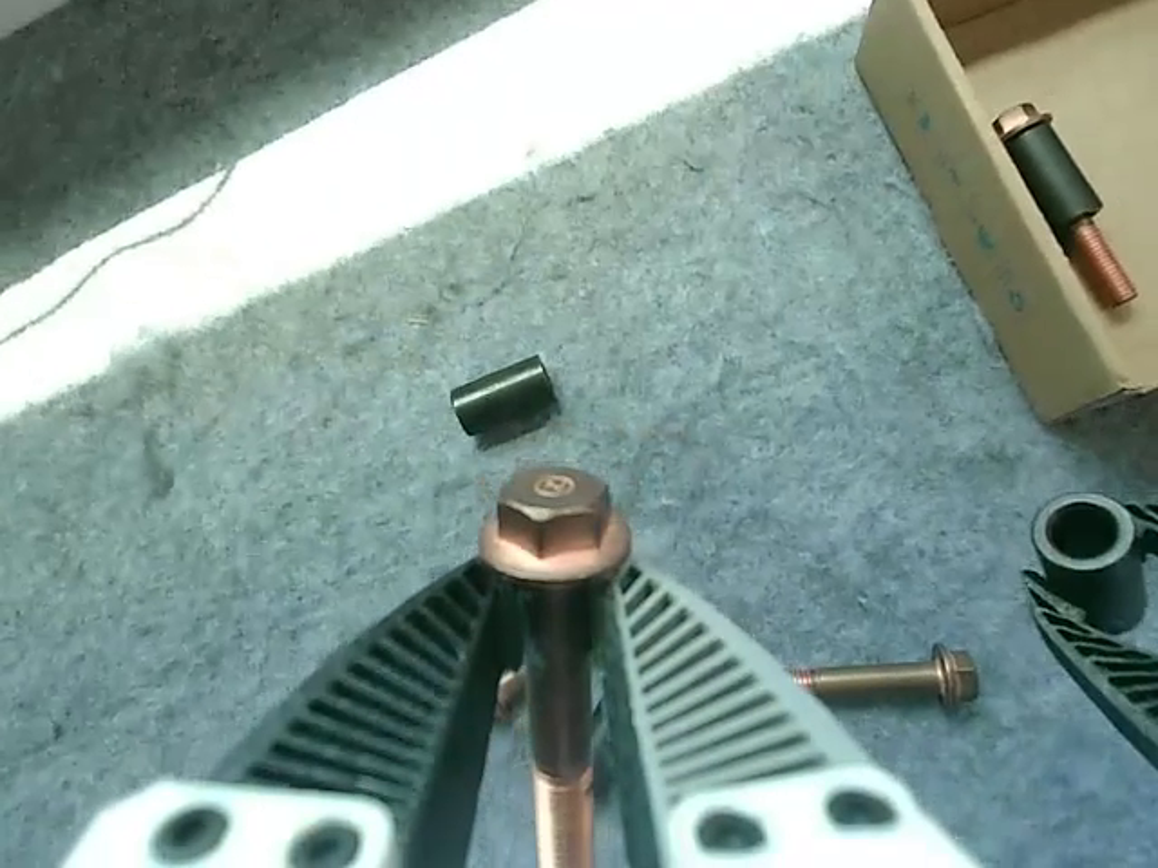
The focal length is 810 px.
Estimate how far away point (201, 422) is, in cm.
31.4
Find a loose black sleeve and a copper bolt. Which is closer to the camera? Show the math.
Loose black sleeve: at (500, 395), depth ≈ 28.2 cm
Copper bolt: at (552, 528), depth ≈ 10.9 cm
Comparison: 10.9 < 28.2
Answer: copper bolt
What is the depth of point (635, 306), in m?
0.298
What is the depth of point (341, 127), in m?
0.334
